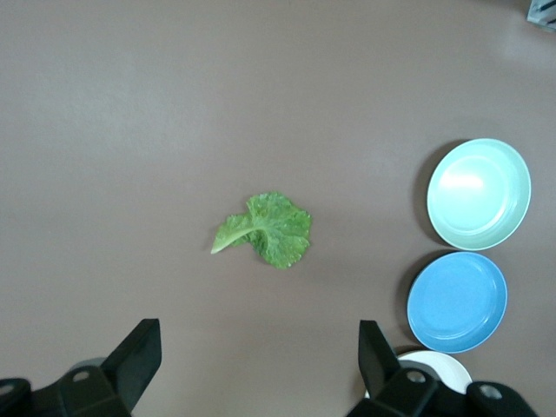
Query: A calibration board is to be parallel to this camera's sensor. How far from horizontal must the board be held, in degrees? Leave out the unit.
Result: 10
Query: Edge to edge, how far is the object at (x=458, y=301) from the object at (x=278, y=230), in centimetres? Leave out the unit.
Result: 21.2
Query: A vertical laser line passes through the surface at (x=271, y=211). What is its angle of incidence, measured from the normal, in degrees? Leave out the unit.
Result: 13
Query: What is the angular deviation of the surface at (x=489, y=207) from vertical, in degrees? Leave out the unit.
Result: 89
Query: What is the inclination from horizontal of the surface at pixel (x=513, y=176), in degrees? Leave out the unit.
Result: 28
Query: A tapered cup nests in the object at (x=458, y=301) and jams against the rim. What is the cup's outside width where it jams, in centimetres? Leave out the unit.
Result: 18.4
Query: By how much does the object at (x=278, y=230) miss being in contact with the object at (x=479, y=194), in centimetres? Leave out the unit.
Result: 21.1
